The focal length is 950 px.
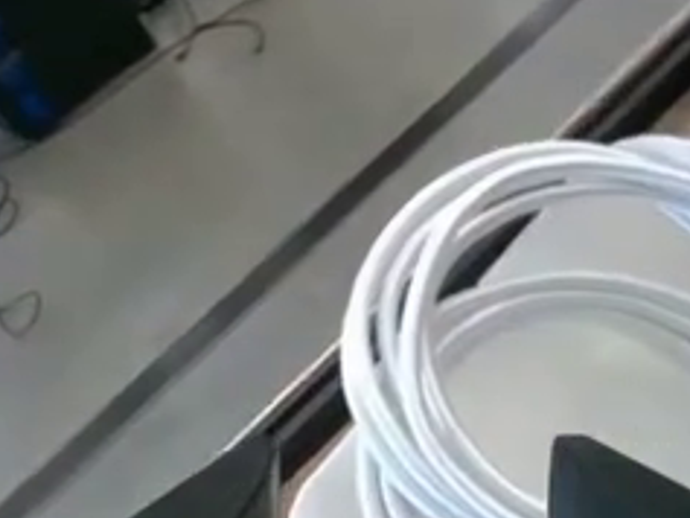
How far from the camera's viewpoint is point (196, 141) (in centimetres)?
225.3

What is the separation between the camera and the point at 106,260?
2.089 metres

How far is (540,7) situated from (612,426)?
187.0 cm

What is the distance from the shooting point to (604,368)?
0.316 metres

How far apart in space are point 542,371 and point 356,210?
5.068 feet

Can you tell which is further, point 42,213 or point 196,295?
point 42,213

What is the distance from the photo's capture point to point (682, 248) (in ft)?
1.037

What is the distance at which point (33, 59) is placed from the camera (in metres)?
2.483

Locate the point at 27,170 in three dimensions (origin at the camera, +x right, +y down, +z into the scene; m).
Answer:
(-0.843, -0.234, 2.494)

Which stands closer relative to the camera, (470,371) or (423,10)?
(470,371)

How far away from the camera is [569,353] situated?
317 mm

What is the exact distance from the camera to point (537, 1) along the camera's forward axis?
2.066 meters

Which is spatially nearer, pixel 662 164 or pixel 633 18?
pixel 662 164

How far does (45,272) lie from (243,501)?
2.178 metres

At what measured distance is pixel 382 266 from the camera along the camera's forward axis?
30.0 centimetres

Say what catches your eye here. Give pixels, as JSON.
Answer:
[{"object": "white cable", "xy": [604, 359]}]

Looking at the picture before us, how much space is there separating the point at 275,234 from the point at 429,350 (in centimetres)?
162.7

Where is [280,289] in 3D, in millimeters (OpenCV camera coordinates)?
(-123, 59, 1790)
